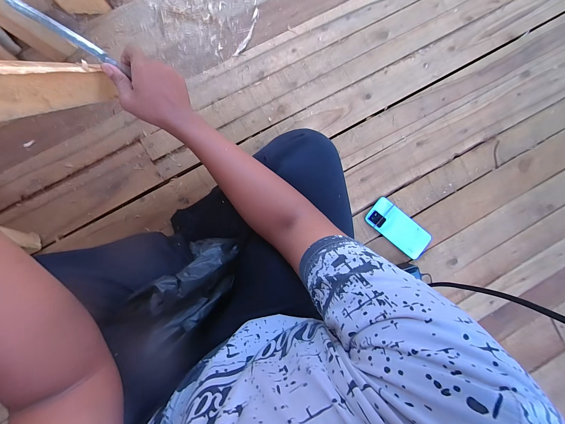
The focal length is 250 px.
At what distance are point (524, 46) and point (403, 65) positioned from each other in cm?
34.0

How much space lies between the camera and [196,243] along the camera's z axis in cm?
49.1

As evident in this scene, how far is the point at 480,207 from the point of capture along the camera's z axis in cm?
63.4

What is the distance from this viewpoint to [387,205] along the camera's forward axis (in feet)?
2.017

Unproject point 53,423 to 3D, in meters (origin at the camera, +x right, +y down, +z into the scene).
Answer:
(-0.232, 0.214, 0.255)

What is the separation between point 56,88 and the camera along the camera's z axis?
1.024 feet

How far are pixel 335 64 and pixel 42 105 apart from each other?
0.560 metres

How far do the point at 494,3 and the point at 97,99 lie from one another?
93.8cm

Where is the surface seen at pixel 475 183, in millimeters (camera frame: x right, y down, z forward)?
(494, -71, 645)

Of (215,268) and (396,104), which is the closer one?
(215,268)

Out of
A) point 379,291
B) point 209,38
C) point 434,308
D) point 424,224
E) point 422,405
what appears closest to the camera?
point 422,405

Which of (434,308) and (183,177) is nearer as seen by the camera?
(434,308)

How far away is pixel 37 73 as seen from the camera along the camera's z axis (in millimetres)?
282

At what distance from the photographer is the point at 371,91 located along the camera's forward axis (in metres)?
0.615

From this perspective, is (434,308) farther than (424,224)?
No

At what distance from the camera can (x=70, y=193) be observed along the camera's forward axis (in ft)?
1.794

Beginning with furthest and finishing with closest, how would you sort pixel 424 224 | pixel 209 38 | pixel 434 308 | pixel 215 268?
pixel 424 224
pixel 209 38
pixel 215 268
pixel 434 308

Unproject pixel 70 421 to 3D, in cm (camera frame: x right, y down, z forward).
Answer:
(-21.8, 21.6, 26.0)

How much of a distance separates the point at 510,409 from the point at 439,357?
0.040 metres

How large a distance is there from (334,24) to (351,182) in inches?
14.84

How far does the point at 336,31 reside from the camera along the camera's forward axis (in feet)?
1.968

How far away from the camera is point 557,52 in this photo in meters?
0.683

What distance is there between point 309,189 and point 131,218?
410 mm
